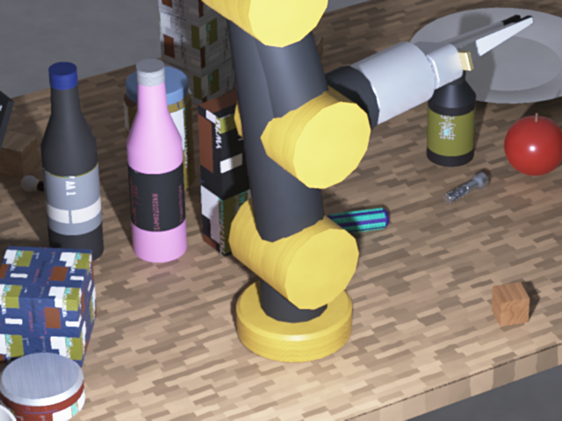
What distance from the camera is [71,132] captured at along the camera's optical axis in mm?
2397

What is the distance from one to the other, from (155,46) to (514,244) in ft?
6.548

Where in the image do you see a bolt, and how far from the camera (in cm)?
[467,188], 257.4 cm

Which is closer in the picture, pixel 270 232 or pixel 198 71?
pixel 270 232

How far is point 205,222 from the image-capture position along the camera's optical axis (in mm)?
2496

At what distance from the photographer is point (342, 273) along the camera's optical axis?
2.300 meters

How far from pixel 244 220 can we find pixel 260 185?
8.2 centimetres

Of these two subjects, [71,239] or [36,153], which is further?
[36,153]

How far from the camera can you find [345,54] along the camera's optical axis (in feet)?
9.395

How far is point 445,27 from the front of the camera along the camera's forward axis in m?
2.892

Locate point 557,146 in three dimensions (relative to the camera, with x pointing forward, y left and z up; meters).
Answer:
(2.582, -0.315, 0.074)

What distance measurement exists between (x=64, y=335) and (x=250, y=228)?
21.9 cm

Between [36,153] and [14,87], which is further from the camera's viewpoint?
[14,87]

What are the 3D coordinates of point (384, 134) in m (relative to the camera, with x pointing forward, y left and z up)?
(2.700, -0.123, 0.091)

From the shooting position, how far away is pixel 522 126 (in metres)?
2.588

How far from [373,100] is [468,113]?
40.8 centimetres

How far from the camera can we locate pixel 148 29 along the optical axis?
445.6 centimetres

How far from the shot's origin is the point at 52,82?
2374 millimetres
